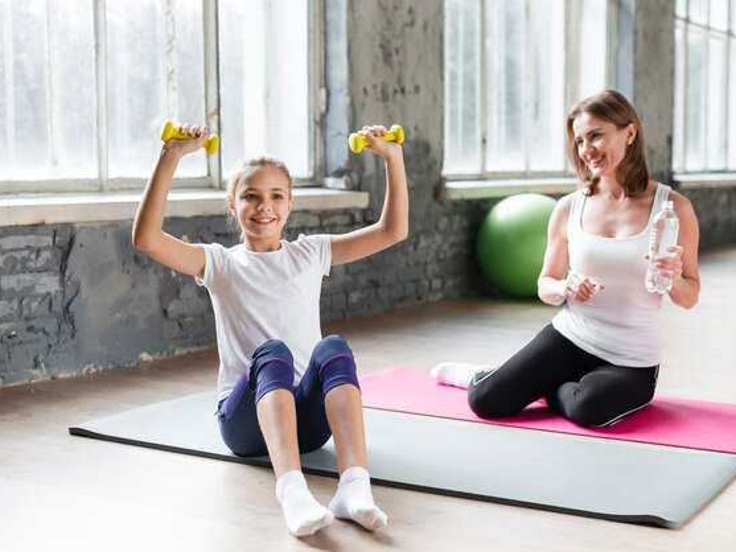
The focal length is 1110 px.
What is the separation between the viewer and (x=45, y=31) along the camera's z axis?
427cm

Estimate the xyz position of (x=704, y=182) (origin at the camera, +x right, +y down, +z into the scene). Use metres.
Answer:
(3.13, -0.87, 10.30)

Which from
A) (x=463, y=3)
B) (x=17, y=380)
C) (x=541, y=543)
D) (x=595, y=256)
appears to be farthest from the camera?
(x=463, y=3)

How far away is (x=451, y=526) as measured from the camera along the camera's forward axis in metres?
2.41

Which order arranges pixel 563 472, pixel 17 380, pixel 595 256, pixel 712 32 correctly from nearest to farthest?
pixel 563 472, pixel 595 256, pixel 17 380, pixel 712 32

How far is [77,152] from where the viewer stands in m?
4.46

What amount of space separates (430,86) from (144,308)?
2538 millimetres

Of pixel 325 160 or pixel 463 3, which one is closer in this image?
pixel 325 160

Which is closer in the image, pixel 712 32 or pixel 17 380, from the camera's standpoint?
pixel 17 380

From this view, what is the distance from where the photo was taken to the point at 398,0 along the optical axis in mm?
5977

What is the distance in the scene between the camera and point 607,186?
3.48 meters

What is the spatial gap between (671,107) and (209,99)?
231 inches

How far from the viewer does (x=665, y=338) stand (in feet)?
16.4

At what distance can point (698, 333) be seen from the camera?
5.17 meters

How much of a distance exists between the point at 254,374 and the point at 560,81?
20.1 feet

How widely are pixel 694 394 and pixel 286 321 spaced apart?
1.68 m

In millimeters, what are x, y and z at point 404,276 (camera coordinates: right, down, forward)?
(208, 4, 6243)

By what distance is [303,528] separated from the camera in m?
2.29

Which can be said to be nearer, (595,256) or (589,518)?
(589,518)

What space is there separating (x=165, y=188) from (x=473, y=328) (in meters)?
3.00

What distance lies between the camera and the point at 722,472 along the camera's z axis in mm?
2789

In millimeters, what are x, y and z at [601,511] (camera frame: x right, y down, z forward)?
(518, 522, 2455)

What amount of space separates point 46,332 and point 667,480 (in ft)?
7.74
